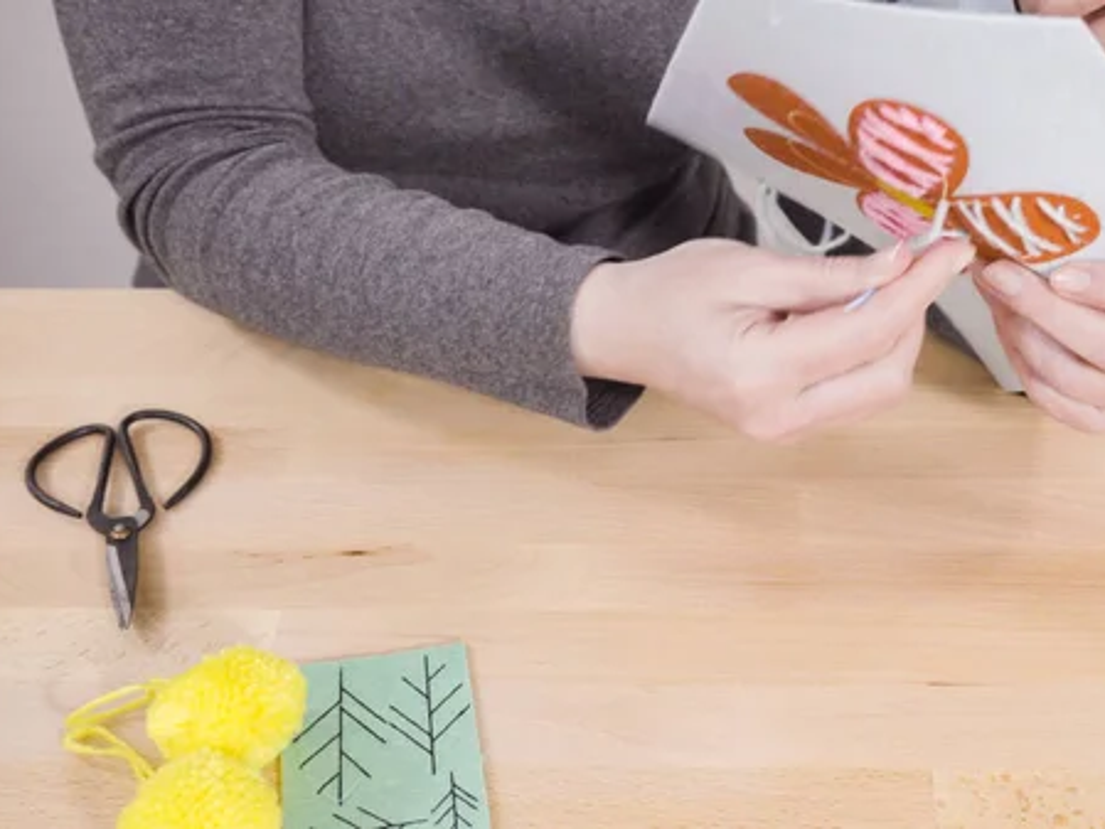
How far is point (x=941, y=89) from where the picture was taken, in m?

The distance from the camera to point (x=941, y=89) comes out to 0.873 m.

camera to the yellow pom pom at (x=230, y=707) distance pls
Give it in m.

The distance between the lens and the yellow pom pom at (x=230, y=707) is 0.833 m.

From point (x=941, y=89), how far is the black handled scissors at (x=126, y=522), in m?

The distance of point (x=941, y=89) from the black handled scissors at (x=126, y=522) is about 0.426 m.

how far is point (x=441, y=672) from the yellow pom pom at (x=230, y=707) in real life
Give it in m.

The 3D distance between the yellow pom pom at (x=230, y=707) and point (x=441, y=672) comes to 0.103 m.

Please tell me the depth of the black handled scissors at (x=126, y=522) as seen from the camera. Give it in m.

The camera sees the black handled scissors at (x=126, y=522) at a depth of 0.955 m.

